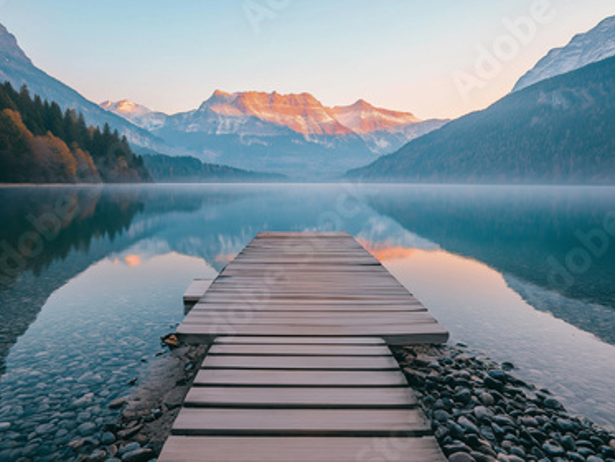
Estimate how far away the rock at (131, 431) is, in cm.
555.9
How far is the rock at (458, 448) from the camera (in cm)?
520.7
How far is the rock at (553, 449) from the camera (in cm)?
538.3
